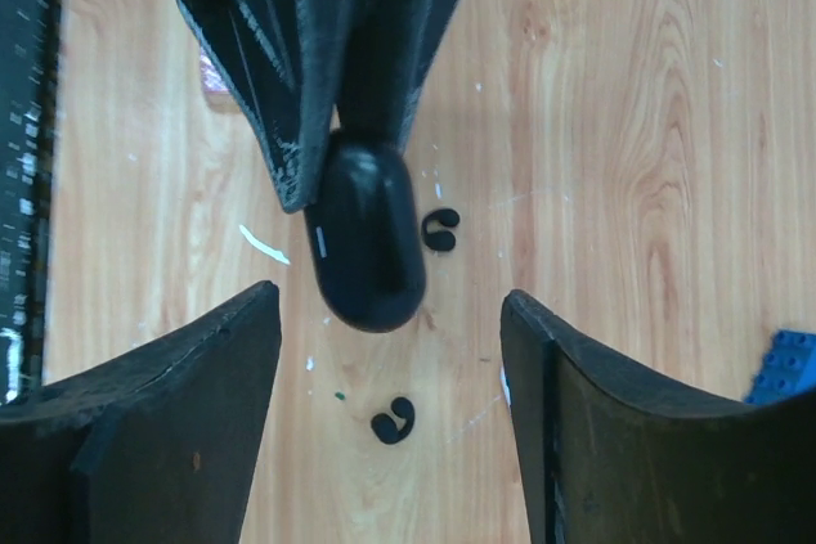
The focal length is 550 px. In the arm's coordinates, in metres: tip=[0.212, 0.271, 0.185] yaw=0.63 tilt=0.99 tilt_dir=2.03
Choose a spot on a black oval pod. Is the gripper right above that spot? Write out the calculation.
Black oval pod: pixel (362, 212)
Going straight down, the gripper lands at: (380, 297)
Error right in the image ≈ -0.006 m
Error up in the image ≈ 0.024 m
Image right, in the arm's axes = (cos(yaw), sin(yaw)) = (cos(0.63), sin(0.63)) = (0.808, 0.589)
Image up, in the arm's axes = (-sin(yaw), cos(yaw)) = (-0.589, 0.808)
Move = error right × image right + error up × image up = -0.006 × (0.808, 0.589) + 0.024 × (-0.589, 0.808) = (-0.019, 0.016) m
New position = tip + move = (0.212, 0.271) + (-0.019, 0.016) = (0.193, 0.287) m
Distance to move = √((-0.019)² + 0.016²) = 0.025 m
Lined up (within 0.02 m)? 0.025 ≥ 0.02, so no
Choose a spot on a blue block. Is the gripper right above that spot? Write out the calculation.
Blue block: pixel (805, 360)
Going straight down, the gripper lands at: (380, 297)
Error right in the image ≈ 0.289 m
Error up in the image ≈ -0.048 m
Image right, in the arm's axes = (cos(yaw), sin(yaw)) = (cos(0.63), sin(0.63)) = (0.808, 0.589)
Image up, in the arm's axes = (-sin(yaw), cos(yaw)) = (-0.589, 0.808)
Move = error right × image right + error up × image up = 0.289 × (0.808, 0.589) + (-0.048) × (-0.589, 0.808) = (0.262, 0.131) m
New position = tip + move = (0.212, 0.271) + (0.262, 0.131) = (0.474, 0.402) m
Distance to move = √(0.262² + 0.131²) = 0.293 m
Lined up (within 0.02 m)? 0.293 ≥ 0.02, so no
